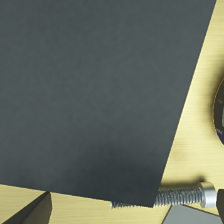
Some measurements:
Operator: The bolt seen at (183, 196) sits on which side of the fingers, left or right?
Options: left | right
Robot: right
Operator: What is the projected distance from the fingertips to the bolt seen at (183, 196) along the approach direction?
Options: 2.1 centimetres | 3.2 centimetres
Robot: 2.1 centimetres
